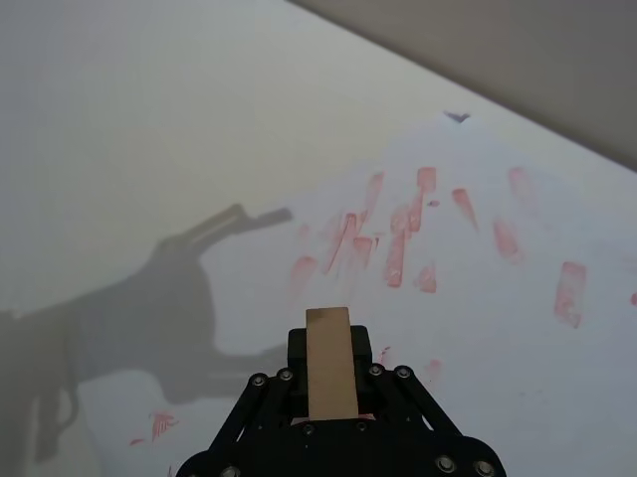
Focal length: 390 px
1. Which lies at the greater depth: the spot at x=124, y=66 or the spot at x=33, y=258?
The spot at x=124, y=66
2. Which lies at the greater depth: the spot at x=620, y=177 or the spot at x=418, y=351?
The spot at x=620, y=177
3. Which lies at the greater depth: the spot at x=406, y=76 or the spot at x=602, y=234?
The spot at x=406, y=76
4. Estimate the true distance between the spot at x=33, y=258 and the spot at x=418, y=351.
Around 239 mm
